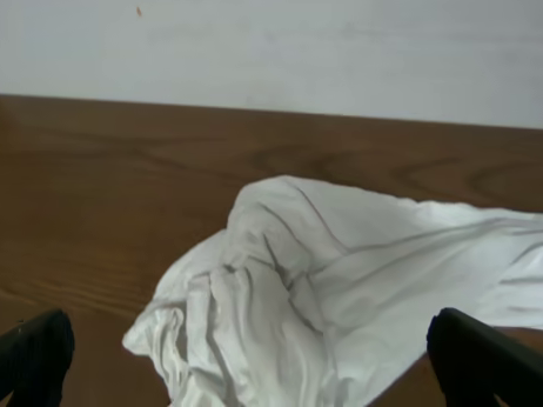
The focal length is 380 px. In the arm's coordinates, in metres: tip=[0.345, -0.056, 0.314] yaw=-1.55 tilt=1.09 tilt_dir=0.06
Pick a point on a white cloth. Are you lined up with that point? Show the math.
White cloth: pixel (285, 319)
Where the gripper would land if it went straight down: below the image
Offset right in the image ≈ 0.018 m
Offset up in the image ≈ 0.106 m
Image right, in the arm's axes = (cos(yaw), sin(yaw)) = (cos(-1.55), sin(-1.55)) = (0.021, -1.000)
Image up, in the arm's axes = (-sin(yaw), cos(yaw)) = (1.000, 0.021)
Move = offset right × image right + offset up × image up = 0.018 × (0.021, -1.000) + 0.106 × (1.000, 0.021) = (0.106, -0.016) m
Goal = tip + move = (0.345, -0.056) + (0.106, -0.016) = (0.451, -0.072) m
Length of the move = √(0.106² + (-0.016)²) = 0.107 m
Lined up (within 0.02 m)? 0.107 ≥ 0.02, so no
